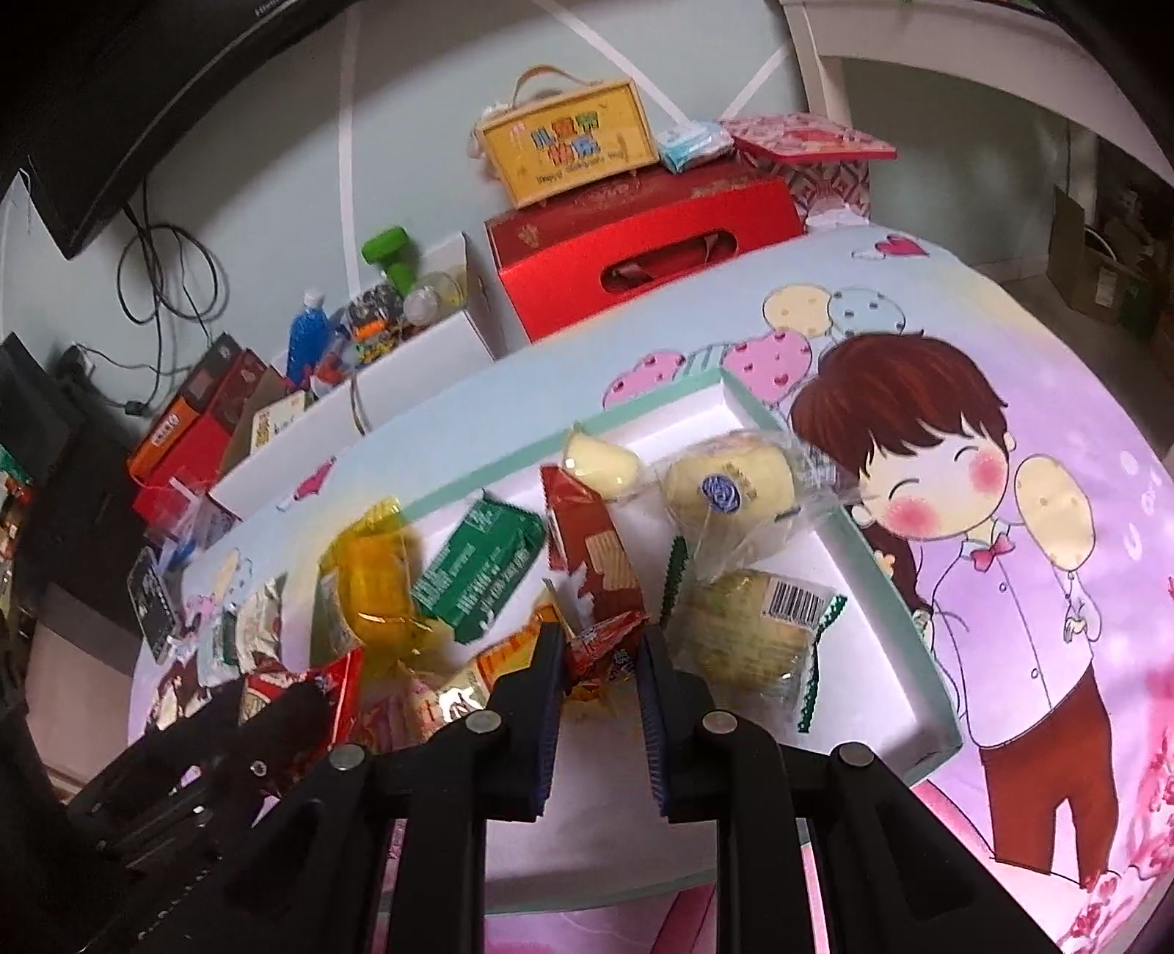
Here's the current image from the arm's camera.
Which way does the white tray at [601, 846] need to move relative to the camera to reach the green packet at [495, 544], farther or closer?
farther
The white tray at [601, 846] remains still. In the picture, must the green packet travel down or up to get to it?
down
